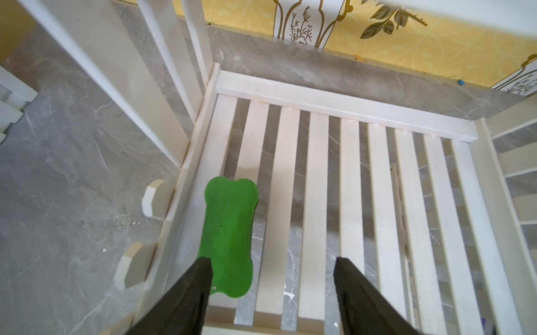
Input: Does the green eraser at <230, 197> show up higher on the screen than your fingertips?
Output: yes
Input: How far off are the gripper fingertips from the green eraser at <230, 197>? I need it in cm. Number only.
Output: 5.9
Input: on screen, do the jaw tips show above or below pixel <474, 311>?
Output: above
